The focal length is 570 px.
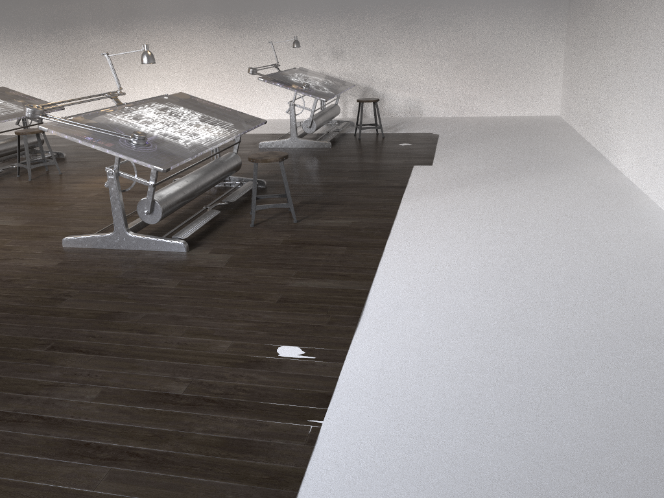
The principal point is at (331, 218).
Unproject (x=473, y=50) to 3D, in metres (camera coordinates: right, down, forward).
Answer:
(2.25, -2.68, 9.12)

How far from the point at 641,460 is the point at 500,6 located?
818 centimetres

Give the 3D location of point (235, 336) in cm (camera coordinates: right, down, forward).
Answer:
(-47, 58, 283)

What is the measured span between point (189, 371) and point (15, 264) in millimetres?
2068

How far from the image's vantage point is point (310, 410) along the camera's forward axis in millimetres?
2249

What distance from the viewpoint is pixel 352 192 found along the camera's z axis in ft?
17.3

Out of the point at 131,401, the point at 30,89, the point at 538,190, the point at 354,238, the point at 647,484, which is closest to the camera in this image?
the point at 647,484

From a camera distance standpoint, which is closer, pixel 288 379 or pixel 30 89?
pixel 288 379

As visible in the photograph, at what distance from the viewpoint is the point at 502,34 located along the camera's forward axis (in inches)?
353

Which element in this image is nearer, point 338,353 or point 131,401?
point 131,401

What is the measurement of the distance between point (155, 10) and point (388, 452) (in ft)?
31.9

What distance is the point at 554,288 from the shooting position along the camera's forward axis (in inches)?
126

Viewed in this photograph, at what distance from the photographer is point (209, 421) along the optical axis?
2.21m

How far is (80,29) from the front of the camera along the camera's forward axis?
1042cm

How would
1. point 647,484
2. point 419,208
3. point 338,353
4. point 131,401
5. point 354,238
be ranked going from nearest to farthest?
1. point 647,484
2. point 131,401
3. point 338,353
4. point 354,238
5. point 419,208

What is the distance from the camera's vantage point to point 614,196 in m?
4.81

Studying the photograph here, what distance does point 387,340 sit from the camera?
2.74 m

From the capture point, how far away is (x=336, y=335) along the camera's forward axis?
2798 mm

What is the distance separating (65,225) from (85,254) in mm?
808

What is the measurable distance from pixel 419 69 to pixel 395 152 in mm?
3049

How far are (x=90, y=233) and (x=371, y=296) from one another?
246cm

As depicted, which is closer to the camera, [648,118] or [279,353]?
[279,353]

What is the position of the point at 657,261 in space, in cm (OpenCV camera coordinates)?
(198, 26, 349)
